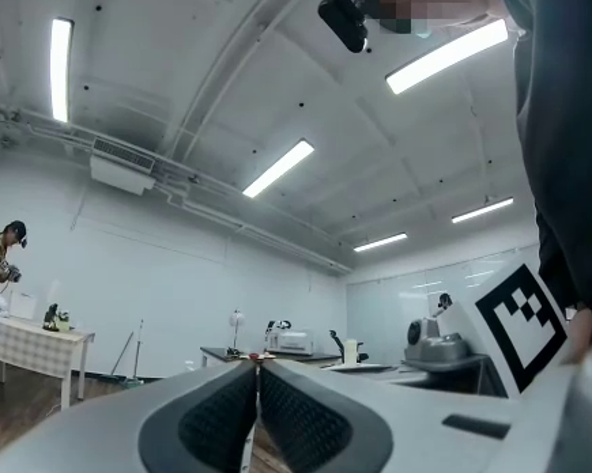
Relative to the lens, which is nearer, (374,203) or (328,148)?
(328,148)

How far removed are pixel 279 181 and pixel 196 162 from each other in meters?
1.594

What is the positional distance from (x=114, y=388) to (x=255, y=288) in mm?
2963

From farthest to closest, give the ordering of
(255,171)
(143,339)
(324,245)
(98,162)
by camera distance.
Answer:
(324,245) > (255,171) > (143,339) > (98,162)

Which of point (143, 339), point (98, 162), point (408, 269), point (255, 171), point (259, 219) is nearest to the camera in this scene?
point (98, 162)

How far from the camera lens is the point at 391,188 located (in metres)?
4.303

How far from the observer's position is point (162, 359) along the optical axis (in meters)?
2.321

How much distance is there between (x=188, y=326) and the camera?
2798mm

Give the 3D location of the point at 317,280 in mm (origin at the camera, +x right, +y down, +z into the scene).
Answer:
(613, 1199, 5583)

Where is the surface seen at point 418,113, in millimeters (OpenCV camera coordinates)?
(1862, -1841, 2751)

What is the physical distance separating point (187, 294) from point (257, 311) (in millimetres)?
1479

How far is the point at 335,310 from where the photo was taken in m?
5.751

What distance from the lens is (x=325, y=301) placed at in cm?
558.2

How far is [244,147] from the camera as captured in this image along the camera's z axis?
3.189m

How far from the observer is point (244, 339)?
3430mm

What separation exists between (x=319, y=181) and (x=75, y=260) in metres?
4.362

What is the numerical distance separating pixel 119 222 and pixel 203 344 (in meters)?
2.457

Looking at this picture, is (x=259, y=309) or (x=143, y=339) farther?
(x=259, y=309)

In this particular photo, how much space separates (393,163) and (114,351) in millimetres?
5477

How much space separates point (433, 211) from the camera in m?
4.849

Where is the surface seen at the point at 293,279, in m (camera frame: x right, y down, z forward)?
(-0.052, 1.030, 4.902)

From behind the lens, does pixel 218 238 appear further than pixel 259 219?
No

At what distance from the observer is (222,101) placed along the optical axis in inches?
95.16
